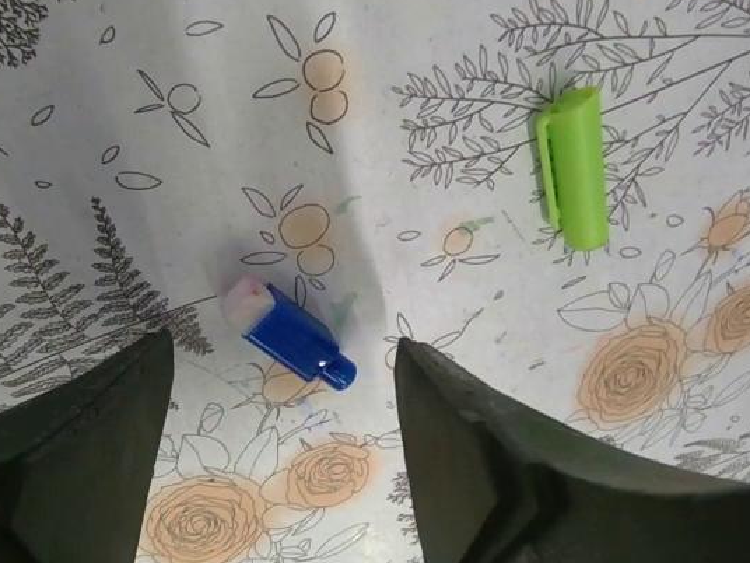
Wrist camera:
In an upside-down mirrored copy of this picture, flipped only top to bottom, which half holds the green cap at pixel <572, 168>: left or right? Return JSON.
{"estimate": "right"}
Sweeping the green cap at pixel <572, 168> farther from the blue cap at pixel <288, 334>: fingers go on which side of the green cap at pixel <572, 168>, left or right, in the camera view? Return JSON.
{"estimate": "left"}
